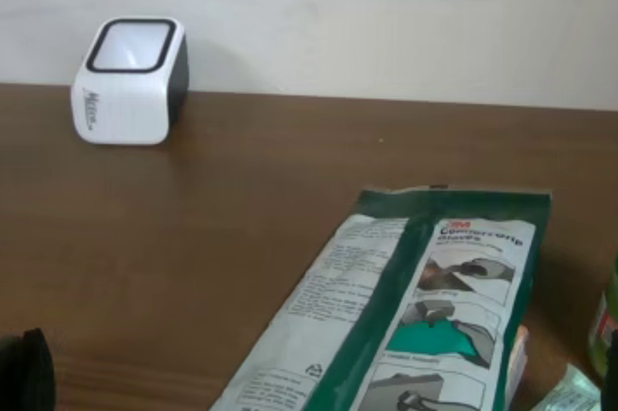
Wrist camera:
The depth of the packet at (361,399) is 25.3 centimetres.
To be in line with the packet at (361,399), the fingertips should slide 2.1 centimetres to the right.
In the tool frame, the up-or-down offset from the tool line to the packet at (361,399) is 12.9 centimetres down.
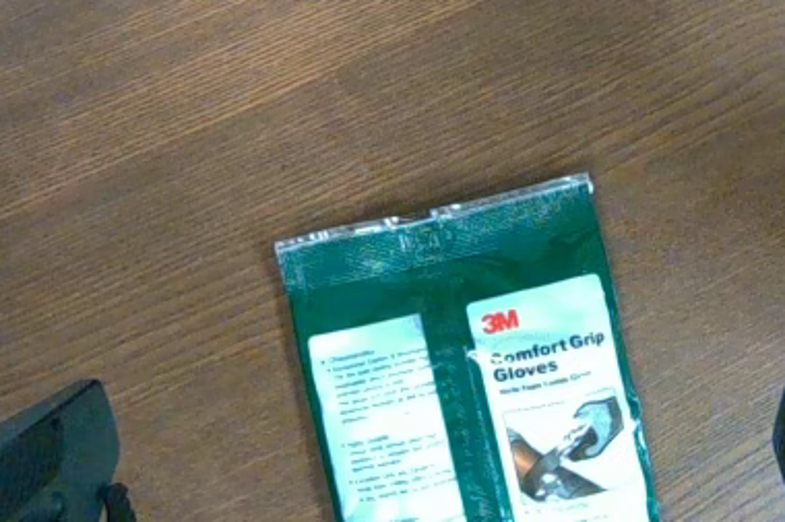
The depth of the packet at (474,395) is 28.4 centimetres.
To be in line with the packet at (474,395), the fingertips should slide 1.0 centimetres to the right.
